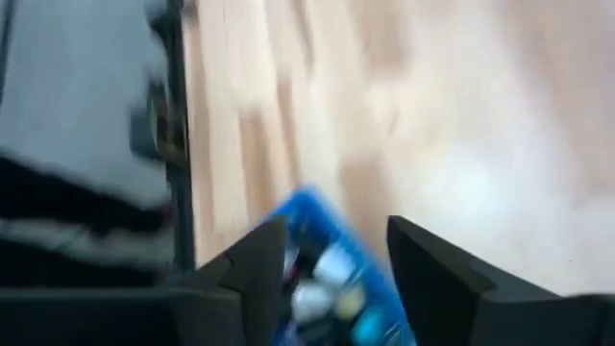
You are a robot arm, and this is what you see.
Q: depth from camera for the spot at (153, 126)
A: Approximately 26.0 centimeters
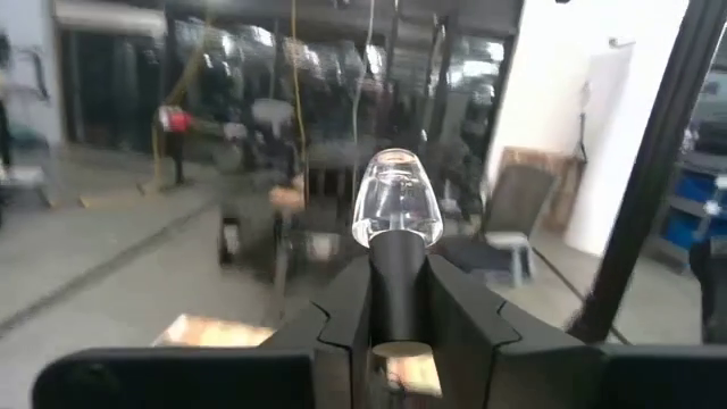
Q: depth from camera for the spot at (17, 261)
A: Approximately 246.7 centimeters
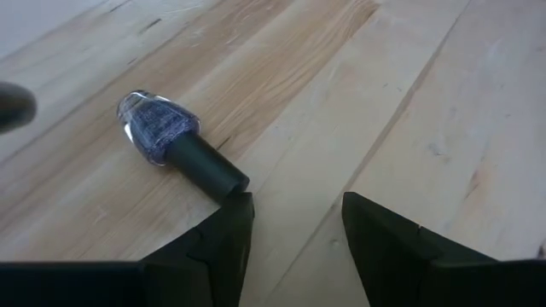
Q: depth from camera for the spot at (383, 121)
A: Approximately 13.5 centimeters
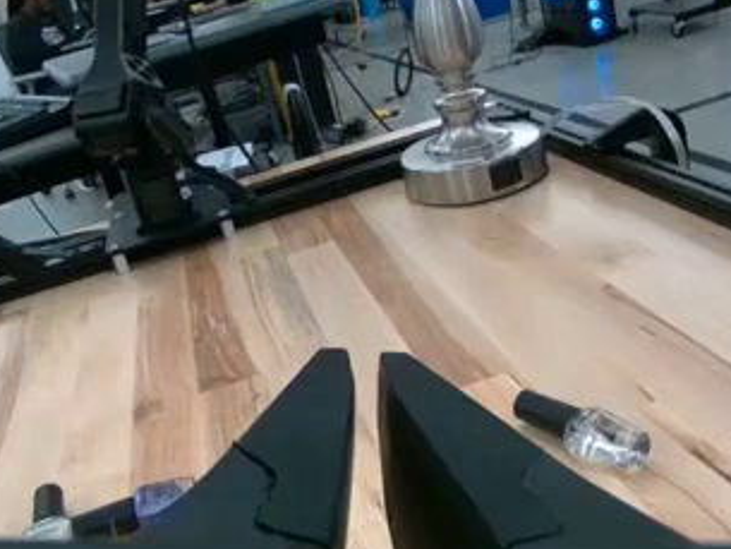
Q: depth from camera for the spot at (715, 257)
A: Approximately 50.2 centimeters
